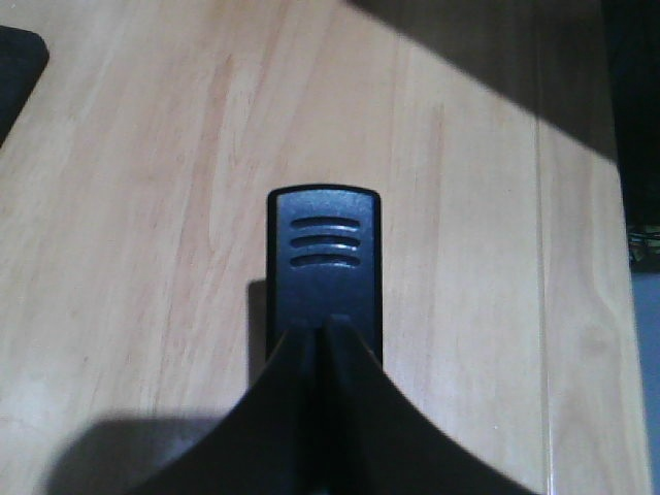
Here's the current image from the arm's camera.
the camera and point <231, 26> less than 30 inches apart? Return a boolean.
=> true
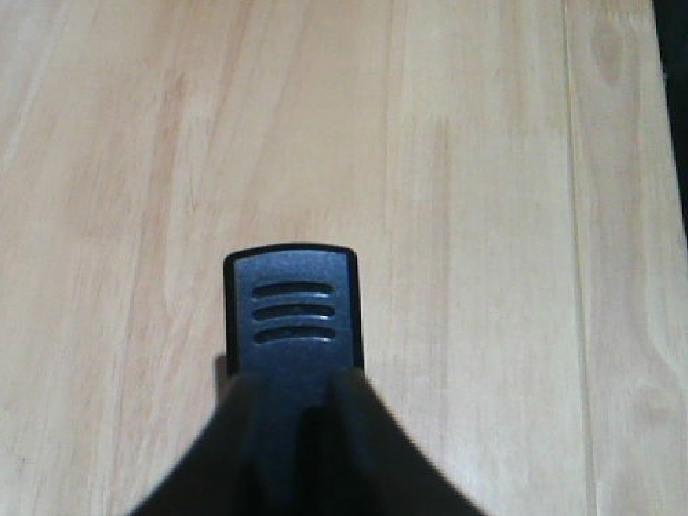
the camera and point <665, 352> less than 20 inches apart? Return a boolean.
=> true
